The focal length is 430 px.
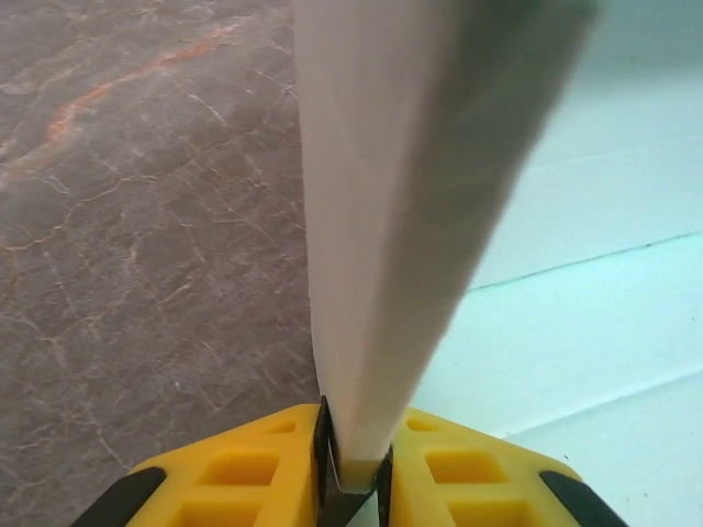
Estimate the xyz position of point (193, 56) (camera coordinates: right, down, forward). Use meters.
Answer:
(-0.062, -0.085, 0.174)

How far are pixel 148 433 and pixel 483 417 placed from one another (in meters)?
0.082

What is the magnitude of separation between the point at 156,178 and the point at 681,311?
0.552 feet

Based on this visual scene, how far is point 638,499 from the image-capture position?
10.2cm

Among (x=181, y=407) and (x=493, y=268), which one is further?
(x=493, y=268)

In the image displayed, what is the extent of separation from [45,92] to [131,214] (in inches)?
2.74

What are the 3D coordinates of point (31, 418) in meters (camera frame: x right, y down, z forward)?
(-0.074, 0.036, 0.101)

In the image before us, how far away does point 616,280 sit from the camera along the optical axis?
133 mm

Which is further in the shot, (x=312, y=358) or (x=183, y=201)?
(x=183, y=201)

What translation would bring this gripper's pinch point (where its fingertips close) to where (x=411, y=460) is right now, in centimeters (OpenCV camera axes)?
(0.9, -0.5, -2.8)

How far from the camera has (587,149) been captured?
0.162 metres

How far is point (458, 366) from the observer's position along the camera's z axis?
0.116 meters

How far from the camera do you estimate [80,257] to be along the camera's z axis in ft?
0.405

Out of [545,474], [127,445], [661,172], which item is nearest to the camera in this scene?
[545,474]

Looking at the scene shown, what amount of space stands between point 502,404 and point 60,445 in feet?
0.350

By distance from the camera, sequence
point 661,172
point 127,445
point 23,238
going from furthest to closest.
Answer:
point 661,172 → point 23,238 → point 127,445

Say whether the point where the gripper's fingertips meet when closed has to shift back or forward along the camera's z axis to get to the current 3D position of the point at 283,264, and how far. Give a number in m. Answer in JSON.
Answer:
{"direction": "forward", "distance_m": 0.034}

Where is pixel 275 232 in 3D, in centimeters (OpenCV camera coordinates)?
(-2.2, -1.0, 13.3)

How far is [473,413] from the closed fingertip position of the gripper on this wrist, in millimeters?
35

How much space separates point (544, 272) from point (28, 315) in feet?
0.483

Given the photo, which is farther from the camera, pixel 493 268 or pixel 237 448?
pixel 493 268

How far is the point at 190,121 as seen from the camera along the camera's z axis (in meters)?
0.155

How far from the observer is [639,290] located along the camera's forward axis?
5.17 inches

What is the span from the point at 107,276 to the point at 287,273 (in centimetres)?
5.1

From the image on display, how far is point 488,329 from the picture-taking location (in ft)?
0.400

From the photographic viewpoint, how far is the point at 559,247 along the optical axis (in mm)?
138

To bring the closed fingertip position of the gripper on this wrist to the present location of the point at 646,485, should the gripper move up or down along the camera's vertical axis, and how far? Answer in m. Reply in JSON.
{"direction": "down", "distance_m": 0.019}
